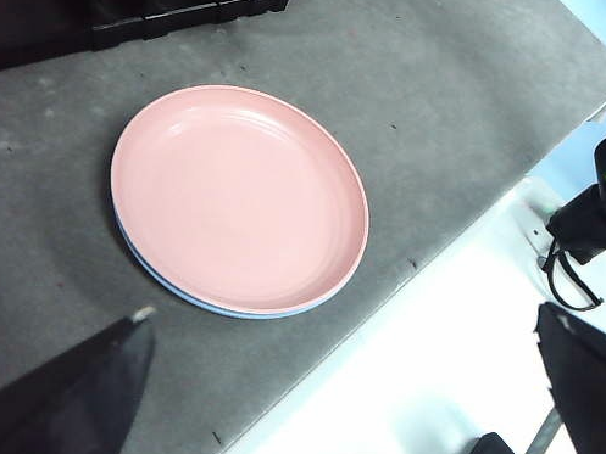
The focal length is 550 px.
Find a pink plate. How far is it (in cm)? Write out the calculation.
Location: (242, 203)
Opposite edges: (114, 200), (366, 200)
Size in pixels = 366 − 114 = 252 px
Physical size ≈ 20.0 cm
Depth = focal length × physical size ÷ size in pixels = 550 × 20.0 ÷ 252 = 43.7 cm
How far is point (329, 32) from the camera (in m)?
0.630
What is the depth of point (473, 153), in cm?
62.5
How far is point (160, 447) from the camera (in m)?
0.338
